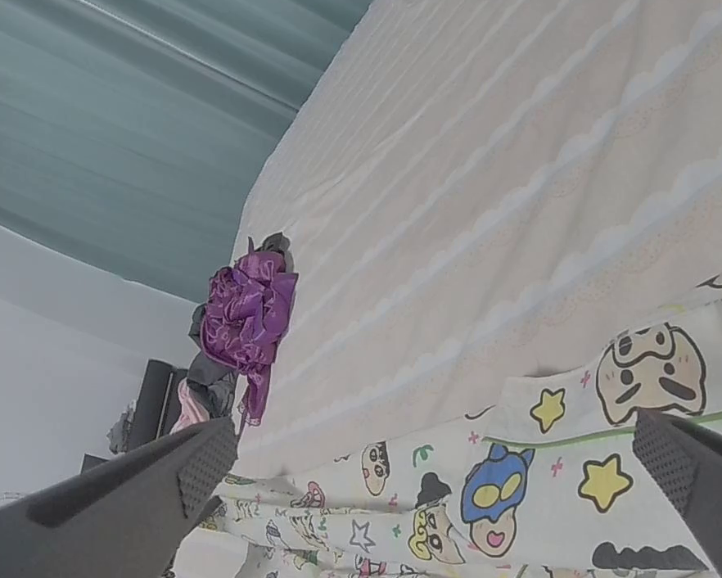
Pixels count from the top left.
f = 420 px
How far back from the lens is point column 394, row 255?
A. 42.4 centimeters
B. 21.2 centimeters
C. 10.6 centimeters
A
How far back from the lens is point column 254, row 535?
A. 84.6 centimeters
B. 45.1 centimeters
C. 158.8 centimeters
B
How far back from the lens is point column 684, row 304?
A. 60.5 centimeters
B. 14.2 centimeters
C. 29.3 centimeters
B
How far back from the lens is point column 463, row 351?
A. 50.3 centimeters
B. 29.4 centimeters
B
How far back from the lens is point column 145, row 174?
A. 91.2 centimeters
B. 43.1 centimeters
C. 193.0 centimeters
C
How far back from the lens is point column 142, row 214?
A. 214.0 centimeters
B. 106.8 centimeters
A
